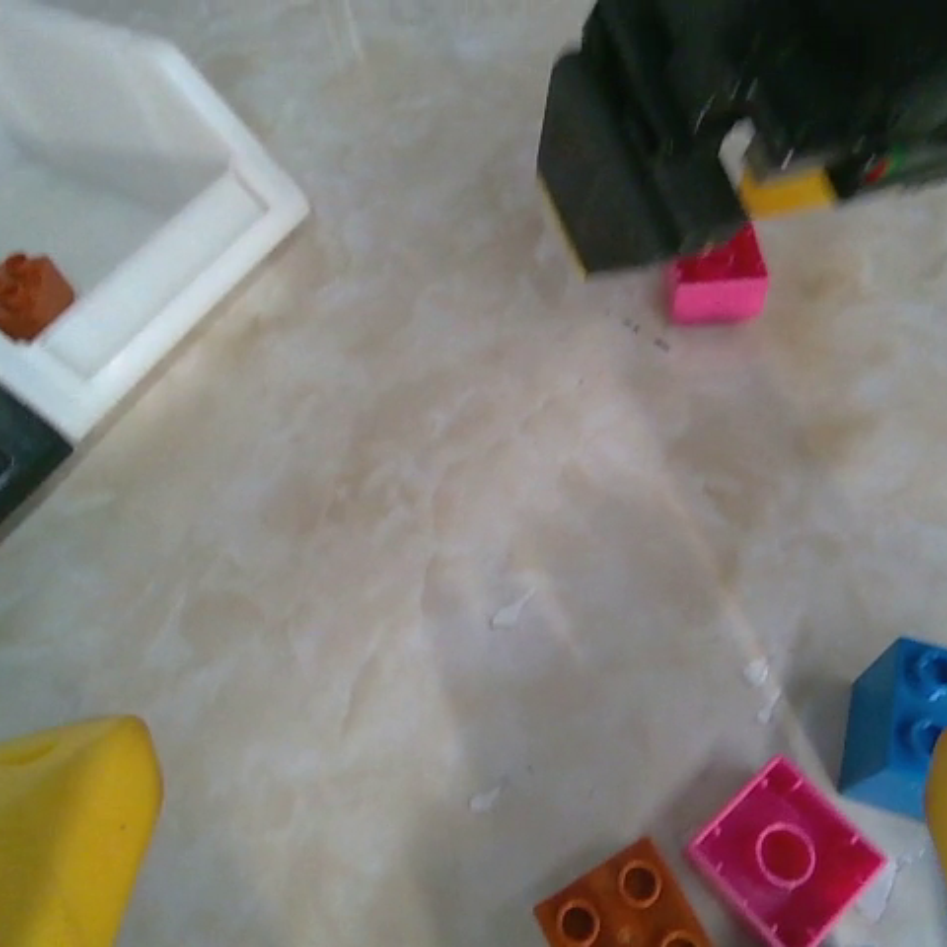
Question: Could you tell me the side and height adjustment to line the gripper up with the pink brick @ (780, 853)?
Answer: Go 55 mm to the right and 82 mm down.

Question: What is the lateral distance, with direction, from the gripper tips to the orange-brown lego @ (622, 906)?
Answer: 19 mm to the right, roughly.

Question: How far should the end effector advance along its axis to be level with the pink brick @ (780, 853)?
Answer: 52 mm from the fingertips.

Question: Should the TCP slide left or right to align with the blue brick @ (922, 689)?
Answer: I'd say right.

